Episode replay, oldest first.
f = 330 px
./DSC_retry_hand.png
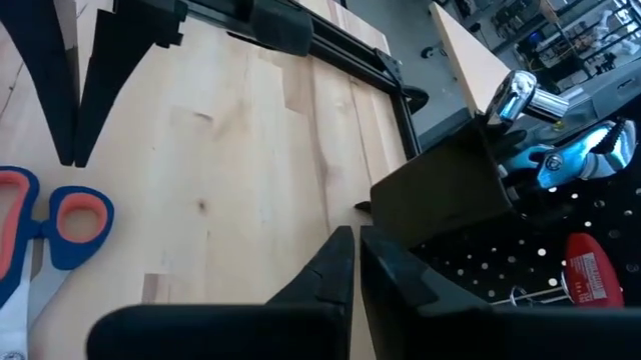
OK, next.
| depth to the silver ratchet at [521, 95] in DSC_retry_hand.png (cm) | 23.5 |
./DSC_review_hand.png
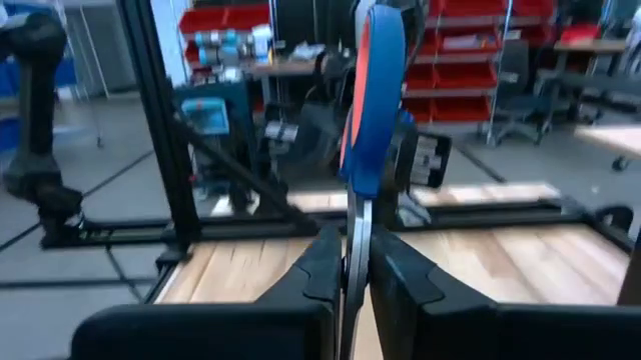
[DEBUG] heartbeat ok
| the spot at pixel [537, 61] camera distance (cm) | 339.1 |
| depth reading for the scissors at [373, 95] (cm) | 8.3 |
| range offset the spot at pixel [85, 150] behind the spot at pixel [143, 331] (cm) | 386.3 |
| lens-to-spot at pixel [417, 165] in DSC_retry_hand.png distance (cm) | 30.6 |
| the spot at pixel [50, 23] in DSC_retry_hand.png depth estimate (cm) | 11.4 |
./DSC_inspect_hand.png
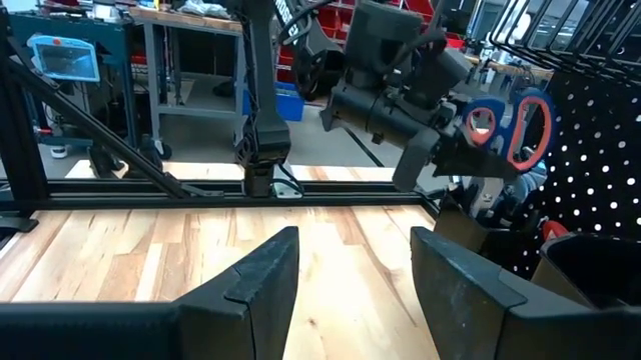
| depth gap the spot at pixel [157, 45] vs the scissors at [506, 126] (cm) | 184.9 |
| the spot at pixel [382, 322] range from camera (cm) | 43.1 |
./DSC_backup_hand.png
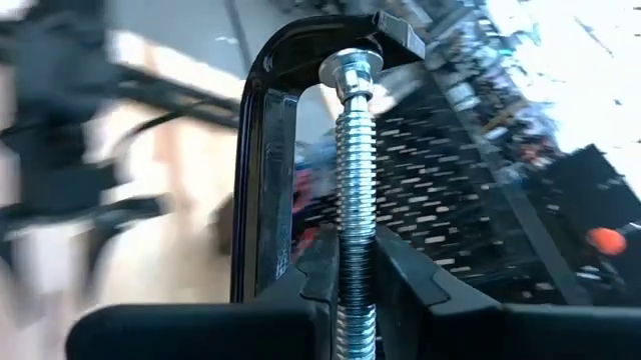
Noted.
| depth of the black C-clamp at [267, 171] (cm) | 12.7 |
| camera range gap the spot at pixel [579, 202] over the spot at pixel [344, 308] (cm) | 255.9 |
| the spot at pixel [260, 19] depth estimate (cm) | 310.2 |
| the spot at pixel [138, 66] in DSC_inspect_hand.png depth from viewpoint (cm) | 245.4 |
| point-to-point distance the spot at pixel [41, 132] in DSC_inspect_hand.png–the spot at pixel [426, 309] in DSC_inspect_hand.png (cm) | 266.3 |
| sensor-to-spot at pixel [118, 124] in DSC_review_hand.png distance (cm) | 487.3 |
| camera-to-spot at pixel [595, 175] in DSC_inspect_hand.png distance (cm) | 31.8 |
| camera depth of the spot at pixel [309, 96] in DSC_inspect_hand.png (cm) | 39.4 |
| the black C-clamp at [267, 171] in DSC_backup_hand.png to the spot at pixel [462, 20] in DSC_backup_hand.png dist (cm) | 414.4 |
